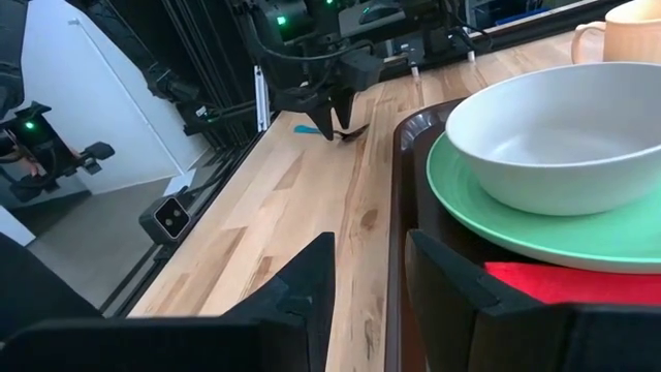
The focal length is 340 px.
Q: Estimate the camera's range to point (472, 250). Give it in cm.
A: 27.1 cm
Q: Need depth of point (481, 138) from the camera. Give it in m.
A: 0.330 m
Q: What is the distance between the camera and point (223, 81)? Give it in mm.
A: 2702 mm
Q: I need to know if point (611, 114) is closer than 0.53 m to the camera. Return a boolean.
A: true
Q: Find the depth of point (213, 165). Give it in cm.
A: 332.8 cm
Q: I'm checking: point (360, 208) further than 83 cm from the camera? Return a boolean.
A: false
